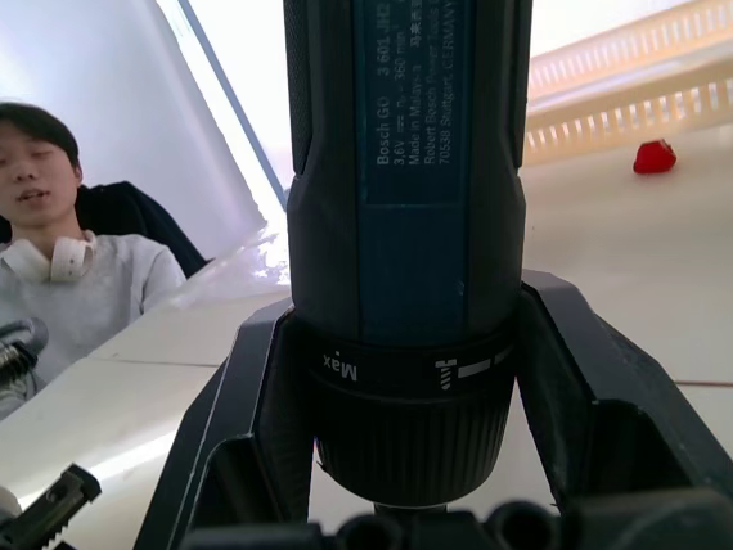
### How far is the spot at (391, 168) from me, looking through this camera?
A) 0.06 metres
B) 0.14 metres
A

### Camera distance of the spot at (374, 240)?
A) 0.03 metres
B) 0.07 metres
B

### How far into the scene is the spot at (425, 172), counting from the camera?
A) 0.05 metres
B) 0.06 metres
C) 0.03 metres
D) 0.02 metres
B

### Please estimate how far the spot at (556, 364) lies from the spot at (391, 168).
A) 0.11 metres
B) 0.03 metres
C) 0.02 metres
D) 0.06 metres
B

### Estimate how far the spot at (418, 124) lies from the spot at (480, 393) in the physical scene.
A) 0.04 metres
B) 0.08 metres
A

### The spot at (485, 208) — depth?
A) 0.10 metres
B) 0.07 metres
B

